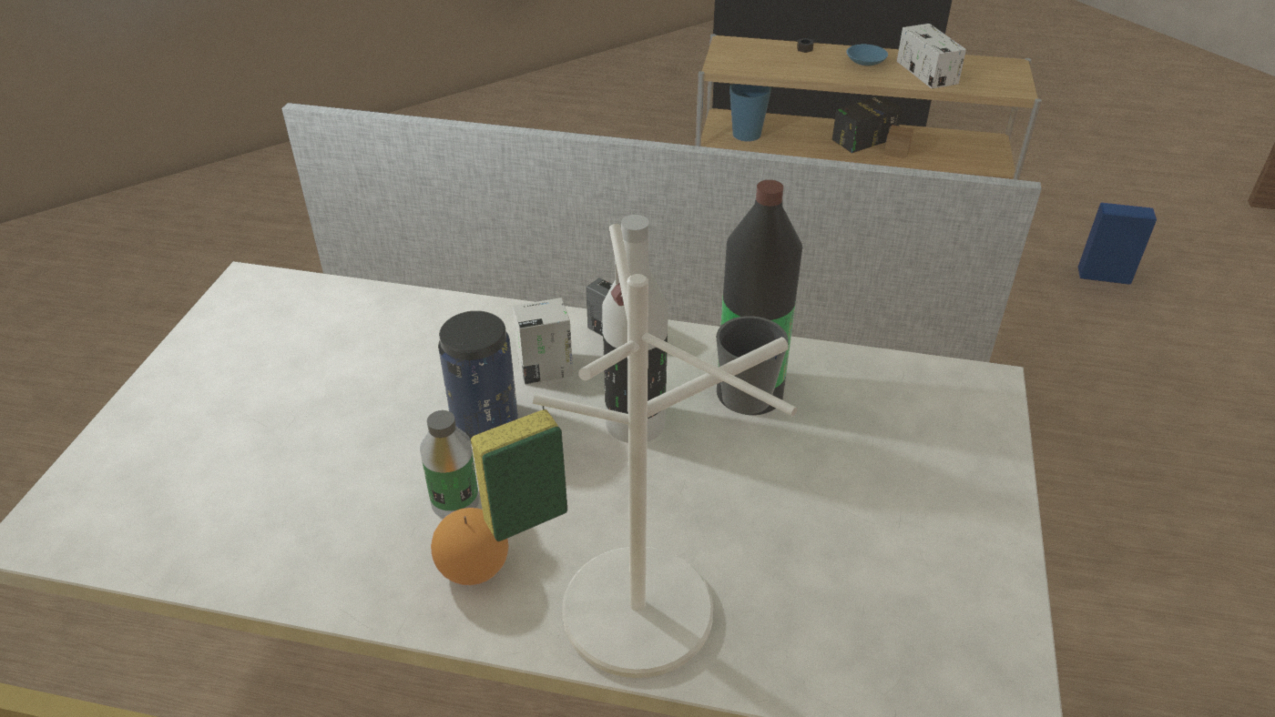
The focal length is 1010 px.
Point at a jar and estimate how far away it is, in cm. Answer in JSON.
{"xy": [477, 371], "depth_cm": 117.2}
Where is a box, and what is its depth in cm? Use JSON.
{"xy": [543, 340], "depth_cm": 129.3}
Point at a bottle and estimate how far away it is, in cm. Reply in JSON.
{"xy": [448, 465], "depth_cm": 110.2}
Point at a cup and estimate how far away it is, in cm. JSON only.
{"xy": [758, 375], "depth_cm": 93.2}
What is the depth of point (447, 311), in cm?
145.2
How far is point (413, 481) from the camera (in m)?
1.204
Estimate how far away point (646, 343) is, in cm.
81.5
